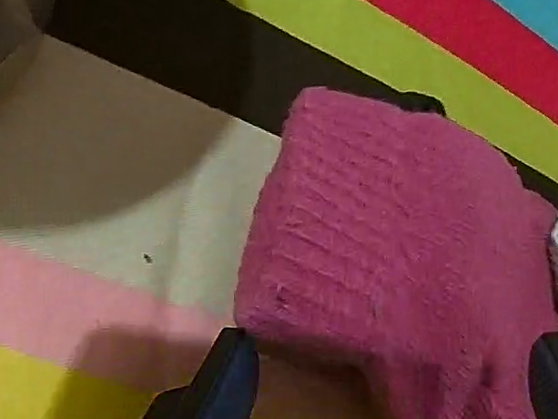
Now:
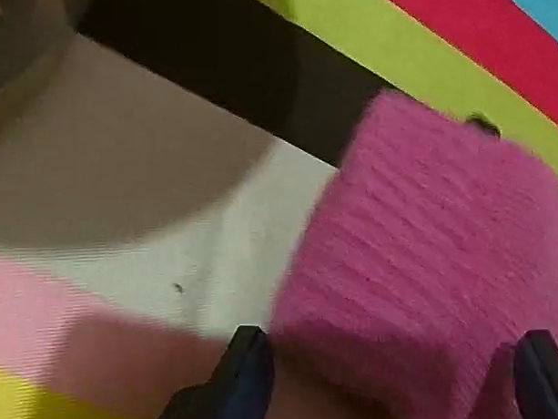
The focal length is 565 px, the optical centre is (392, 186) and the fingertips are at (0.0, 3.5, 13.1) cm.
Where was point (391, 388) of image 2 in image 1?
[360, 351]
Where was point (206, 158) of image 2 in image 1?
[168, 140]
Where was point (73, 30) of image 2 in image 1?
[38, 29]
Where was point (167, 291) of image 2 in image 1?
[137, 261]
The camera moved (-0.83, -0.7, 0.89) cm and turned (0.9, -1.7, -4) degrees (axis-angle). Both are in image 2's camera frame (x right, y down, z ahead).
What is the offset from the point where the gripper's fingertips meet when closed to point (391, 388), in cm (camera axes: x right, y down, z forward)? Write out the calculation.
Match in image 1: (360, 351)
Lens distortion: too large to triangulate
Estimated depth ≈ 12.5 cm
Right of the camera ≈ 0.0 cm
Down from the camera ≈ 4.7 cm
From the fingertips = (right, down, depth) − fingertips = (0.0, 4.7, 12.5) − (0.0, 3.5, 13.1) = (0.0, 1.2, -0.6) cm
Would closing now pinch that exact spot? maybe
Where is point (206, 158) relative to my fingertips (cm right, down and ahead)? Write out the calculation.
Match in image 1: (168, 140)
Lens distortion: too large to triangulate
Estimated depth ≈ 13.6 cm
Right of the camera ≈ -4.7 cm
Down from the camera ≈ -0.7 cm
From the fingertips = (right, down, depth) − fingertips = (-4.7, -0.7, 13.6) − (0.0, 3.5, 13.1) = (-4.7, -4.2, 0.5) cm
Would closing now pinch that exact spot? no
